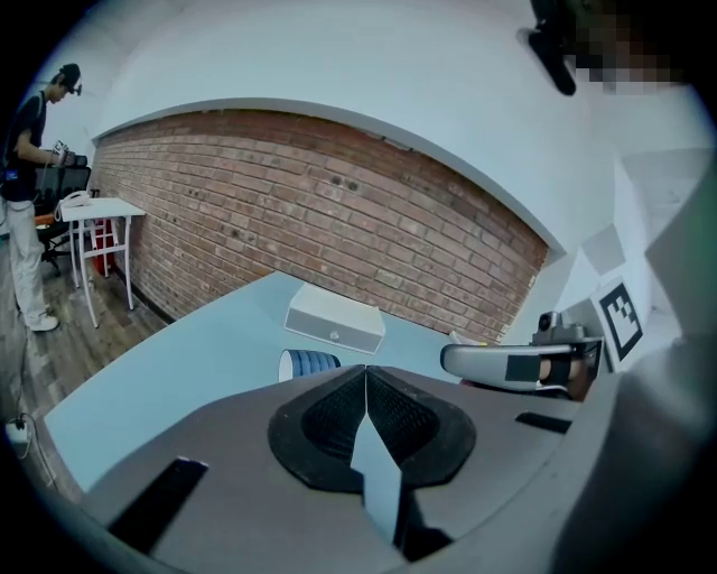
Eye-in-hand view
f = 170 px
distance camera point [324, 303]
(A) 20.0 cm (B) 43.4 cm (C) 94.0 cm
(B)

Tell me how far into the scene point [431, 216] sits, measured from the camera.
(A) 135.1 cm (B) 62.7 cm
(B)

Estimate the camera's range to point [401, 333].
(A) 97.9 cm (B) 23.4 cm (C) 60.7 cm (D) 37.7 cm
(C)

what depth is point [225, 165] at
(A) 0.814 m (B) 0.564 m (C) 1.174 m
(B)

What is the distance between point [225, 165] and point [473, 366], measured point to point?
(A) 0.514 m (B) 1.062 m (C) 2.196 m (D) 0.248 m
(B)

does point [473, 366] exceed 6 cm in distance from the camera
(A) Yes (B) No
(A)

